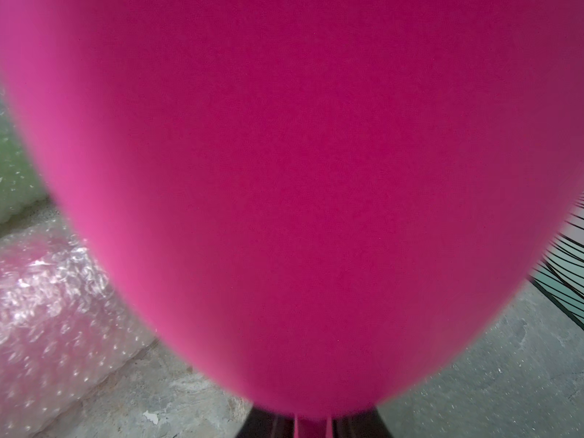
In the actual world, pixel <91, 375> is how far from pixel <557, 273>?
[A] 22 in
[B] 12 in
[C] 40 in
[D] 6 in
[A] 22 in
Could you tell me how far apart pixel <143, 375> and pixel <52, 277> really are? A rough figure will do.
4 in
Estimate the camera's range to pixel <91, 375>.
[A] 3 in
[B] 6 in
[B] 6 in
How far off is pixel <143, 375> from whoever took this picture?
[A] 16 in
[B] 7 in
[B] 7 in
For this image, is pixel <572, 368> less than 7.2 in away from the camera?
[A] No
[B] Yes
[A] No
Is pixel <546, 421> less than 5.6 in from the camera?
[A] No
[B] Yes
[A] No
